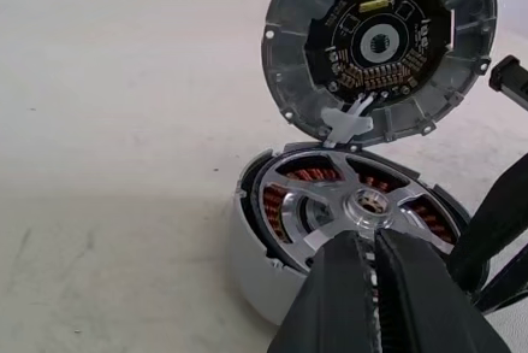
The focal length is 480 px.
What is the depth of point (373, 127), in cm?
18.8
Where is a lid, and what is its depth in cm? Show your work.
Pixel: (378, 40)
Edges: (262, 52), (495, 8)
Span in the image = sqrt((495 - 262)^2 + (52 - 8)^2) = 237 px
Actual span ≈ 7.9 cm
Depth = focal length * actual span / span in the image = 480 * 7.9 / 237 = 16.0 cm
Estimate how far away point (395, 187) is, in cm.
18.8
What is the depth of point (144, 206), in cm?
20.3
